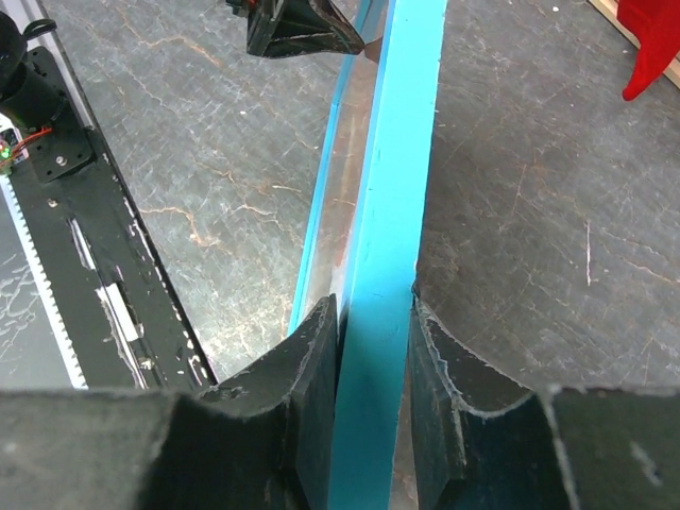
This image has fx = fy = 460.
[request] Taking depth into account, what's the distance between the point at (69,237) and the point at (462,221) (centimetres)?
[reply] 44.1 centimetres.
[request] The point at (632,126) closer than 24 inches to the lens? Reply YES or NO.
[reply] YES.
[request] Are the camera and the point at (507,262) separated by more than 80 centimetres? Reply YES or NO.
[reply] NO.
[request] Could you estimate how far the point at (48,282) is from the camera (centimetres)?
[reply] 53.4 centimetres.
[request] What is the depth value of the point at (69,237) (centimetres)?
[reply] 54.5 centimetres.
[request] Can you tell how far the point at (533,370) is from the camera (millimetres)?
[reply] 423 millimetres.
